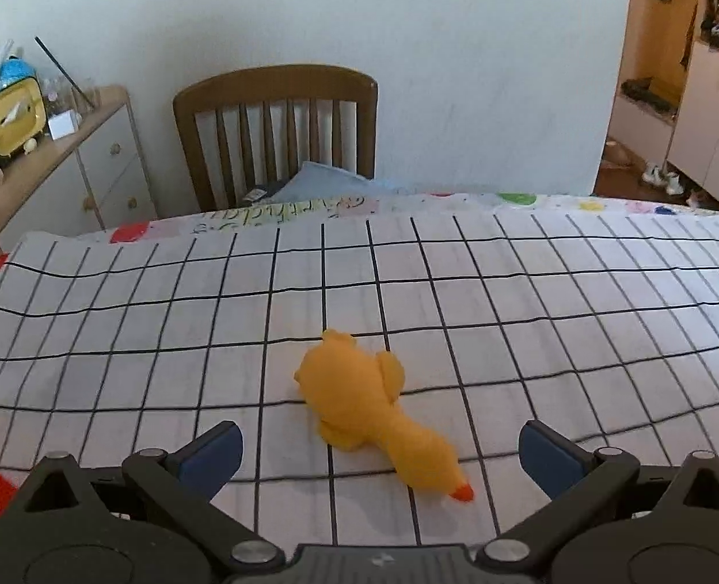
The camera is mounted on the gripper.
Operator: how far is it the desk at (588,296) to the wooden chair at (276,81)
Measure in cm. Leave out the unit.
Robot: 78.1
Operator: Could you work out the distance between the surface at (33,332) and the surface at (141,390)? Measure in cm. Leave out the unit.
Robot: 14.6
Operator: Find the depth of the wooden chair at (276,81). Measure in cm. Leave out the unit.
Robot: 83.0
